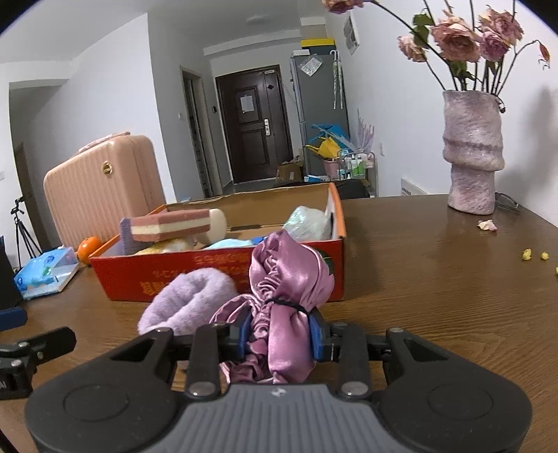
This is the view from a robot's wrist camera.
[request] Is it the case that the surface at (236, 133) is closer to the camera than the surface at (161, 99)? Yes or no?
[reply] no
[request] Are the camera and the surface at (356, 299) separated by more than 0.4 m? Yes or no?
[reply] no
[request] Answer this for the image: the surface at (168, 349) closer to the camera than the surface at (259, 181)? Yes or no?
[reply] yes
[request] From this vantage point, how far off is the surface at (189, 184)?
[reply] 3.03 m
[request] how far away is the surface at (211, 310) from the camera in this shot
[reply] 0.20 m
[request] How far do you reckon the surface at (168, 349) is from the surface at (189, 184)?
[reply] 3.27 m
